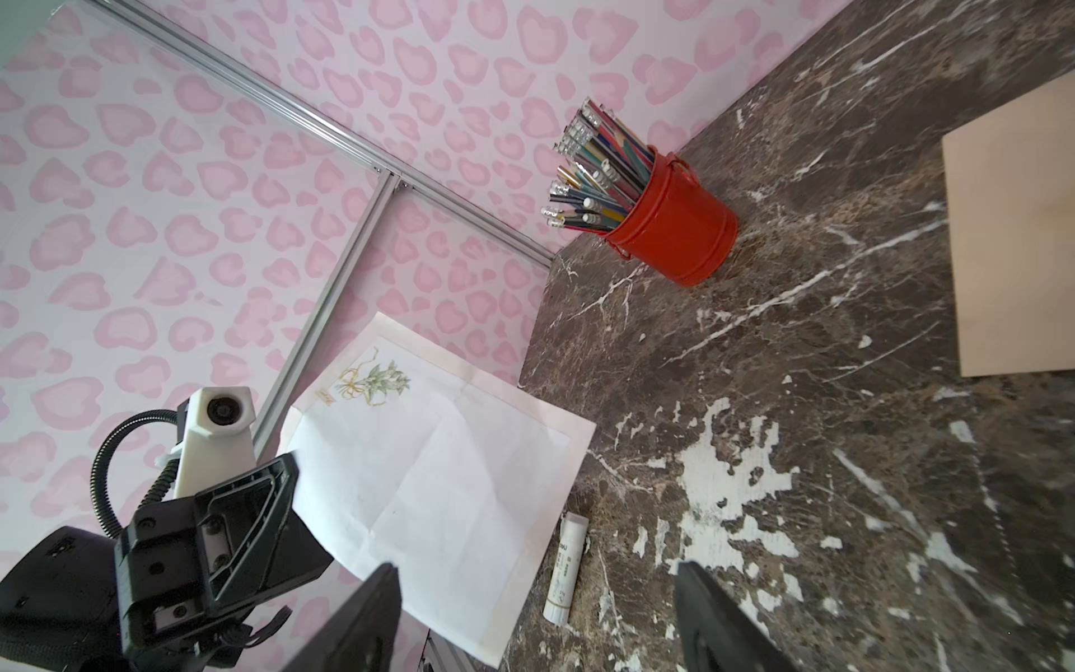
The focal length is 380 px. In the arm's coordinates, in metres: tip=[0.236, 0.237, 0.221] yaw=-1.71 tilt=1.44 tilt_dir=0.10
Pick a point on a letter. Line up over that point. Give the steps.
Letter: at (443, 466)
Going straight down, the gripper lands at: (948, 644)
Error right in the picture ≈ -0.091 m
Error up in the picture ≈ 0.068 m
Picture right, in the arm's axes = (cos(yaw), sin(yaw)) = (cos(-1.71), sin(-1.71)) = (-0.139, -0.990)
Picture up, in the arm's axes = (-sin(yaw), cos(yaw)) = (0.990, -0.139)
Move = error right × picture right + error up × picture up = -0.091 × (-0.139, -0.990) + 0.068 × (0.990, -0.139) = (0.080, 0.081) m
Target = tip + move = (0.236, 0.237) + (0.080, 0.081) = (0.316, 0.318) m
Distance to move = √(0.080² + 0.081²) = 0.114 m
Lined up already (within 0.02 m)? 0.114 ≥ 0.02, so no
